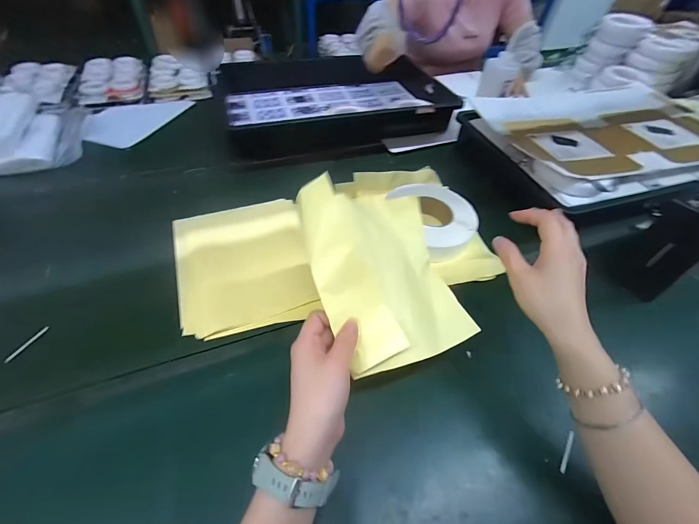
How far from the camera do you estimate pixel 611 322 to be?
2.509 feet

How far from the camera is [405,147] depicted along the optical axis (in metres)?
0.738

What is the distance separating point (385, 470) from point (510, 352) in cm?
27.2

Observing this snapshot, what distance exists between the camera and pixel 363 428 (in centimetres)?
52.9

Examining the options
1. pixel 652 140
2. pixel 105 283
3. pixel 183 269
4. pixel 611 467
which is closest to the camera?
pixel 611 467

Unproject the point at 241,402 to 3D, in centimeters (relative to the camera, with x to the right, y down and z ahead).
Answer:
(-12.9, 16.7, 36.9)

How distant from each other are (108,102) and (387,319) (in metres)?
2.294

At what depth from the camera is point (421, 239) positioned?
383 millimetres

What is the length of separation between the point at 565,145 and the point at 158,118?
999mm

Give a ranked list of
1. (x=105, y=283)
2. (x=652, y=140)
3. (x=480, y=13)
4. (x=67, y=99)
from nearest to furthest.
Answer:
(x=105, y=283), (x=652, y=140), (x=480, y=13), (x=67, y=99)

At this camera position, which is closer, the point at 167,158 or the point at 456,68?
the point at 167,158

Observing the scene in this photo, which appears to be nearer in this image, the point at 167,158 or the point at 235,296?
the point at 235,296

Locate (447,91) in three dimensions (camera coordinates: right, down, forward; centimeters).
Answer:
(25.3, -43.8, 80.0)

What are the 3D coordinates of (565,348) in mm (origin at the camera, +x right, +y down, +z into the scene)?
(198, 79, 284)

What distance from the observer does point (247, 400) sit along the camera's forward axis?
0.372 meters

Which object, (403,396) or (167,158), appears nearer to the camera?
(403,396)

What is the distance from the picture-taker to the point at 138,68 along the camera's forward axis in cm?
195.6

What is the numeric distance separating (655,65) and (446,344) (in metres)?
1.179

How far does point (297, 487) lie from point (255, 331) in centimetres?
23.2

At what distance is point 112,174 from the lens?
71.8 cm

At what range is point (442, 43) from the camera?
104.3cm

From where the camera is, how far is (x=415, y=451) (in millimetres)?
499

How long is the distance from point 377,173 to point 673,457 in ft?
1.771
